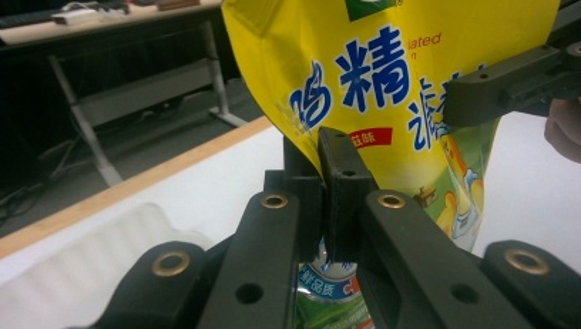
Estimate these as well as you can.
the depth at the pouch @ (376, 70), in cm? about 10.6 cm
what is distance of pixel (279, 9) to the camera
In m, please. about 0.090 m
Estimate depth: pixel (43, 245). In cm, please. about 34.4 cm
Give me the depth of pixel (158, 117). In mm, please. about 2065 mm
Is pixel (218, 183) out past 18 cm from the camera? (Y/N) Y
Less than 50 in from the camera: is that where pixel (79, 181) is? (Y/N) N
